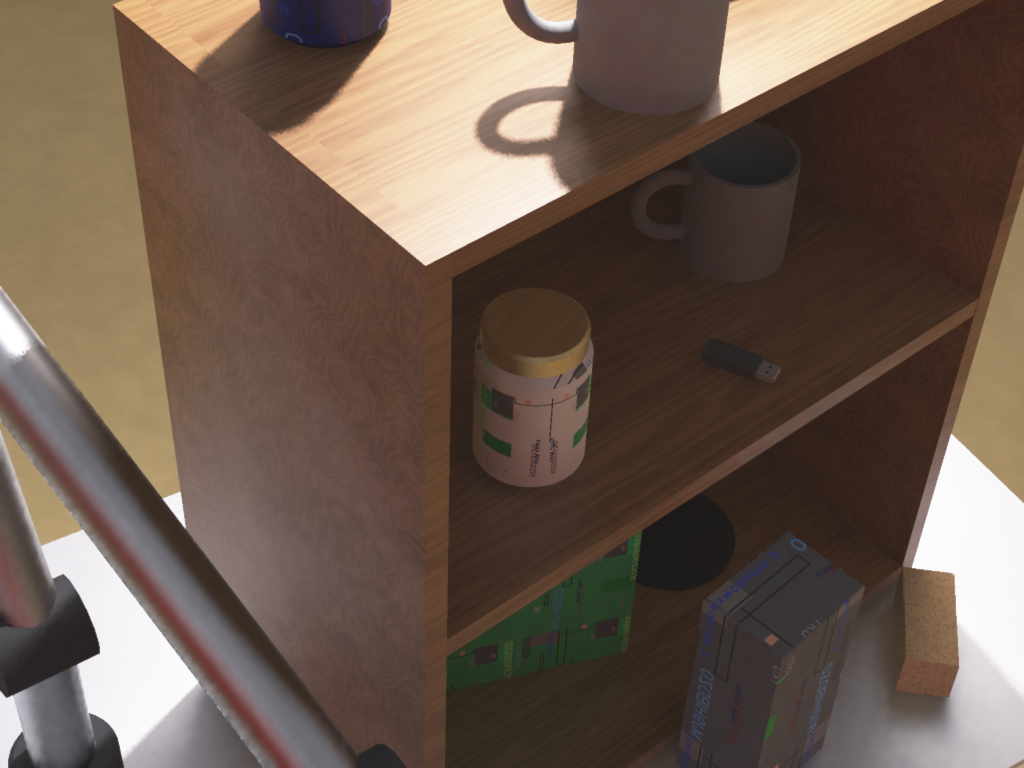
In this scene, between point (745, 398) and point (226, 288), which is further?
point (745, 398)

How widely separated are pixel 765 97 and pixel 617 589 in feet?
1.517

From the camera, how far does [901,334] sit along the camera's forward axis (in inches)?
44.75

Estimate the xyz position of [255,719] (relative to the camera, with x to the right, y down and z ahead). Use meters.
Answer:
(-0.130, 0.170, 0.921)

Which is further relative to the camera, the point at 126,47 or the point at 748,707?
the point at 748,707

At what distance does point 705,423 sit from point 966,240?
219 millimetres

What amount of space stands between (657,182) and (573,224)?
0.087 metres

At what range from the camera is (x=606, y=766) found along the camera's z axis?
121.7cm

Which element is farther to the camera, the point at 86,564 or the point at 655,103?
the point at 86,564

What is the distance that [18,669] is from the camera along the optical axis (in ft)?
3.511

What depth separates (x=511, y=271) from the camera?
1167mm

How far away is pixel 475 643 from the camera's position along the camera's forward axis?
4.024ft

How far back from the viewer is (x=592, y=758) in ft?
4.007

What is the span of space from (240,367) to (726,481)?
0.540 meters

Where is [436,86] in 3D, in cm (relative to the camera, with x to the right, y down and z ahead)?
(-3.5, -13.9, 85.3)

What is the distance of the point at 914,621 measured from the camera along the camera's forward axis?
50.61 inches

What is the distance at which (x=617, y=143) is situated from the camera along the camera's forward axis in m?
0.826
